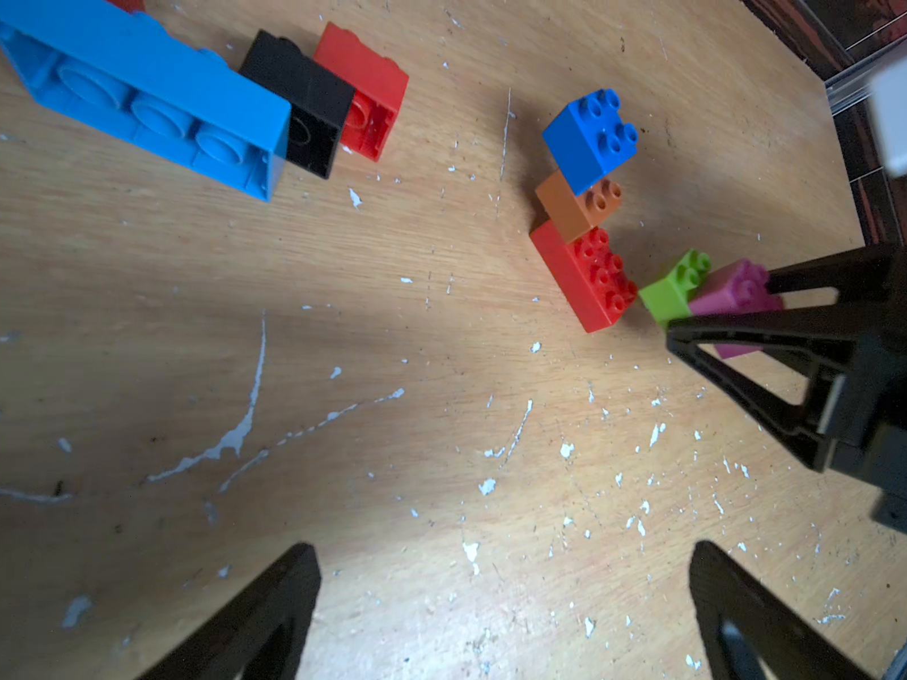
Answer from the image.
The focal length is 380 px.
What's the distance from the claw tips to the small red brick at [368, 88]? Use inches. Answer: approx. 6.2 inches
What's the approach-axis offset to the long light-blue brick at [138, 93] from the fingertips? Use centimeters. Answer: approx. 6.9 centimeters
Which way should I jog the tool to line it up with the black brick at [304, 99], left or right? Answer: left
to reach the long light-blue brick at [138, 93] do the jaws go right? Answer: no
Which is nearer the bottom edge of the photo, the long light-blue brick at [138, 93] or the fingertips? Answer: the fingertips
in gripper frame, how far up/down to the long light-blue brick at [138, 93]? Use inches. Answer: up: 3.9 inches
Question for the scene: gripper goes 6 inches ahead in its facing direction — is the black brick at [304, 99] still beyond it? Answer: no
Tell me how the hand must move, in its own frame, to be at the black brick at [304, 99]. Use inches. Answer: left: 2.6 inches / up: 3.9 inches / forward: 3.5 inches
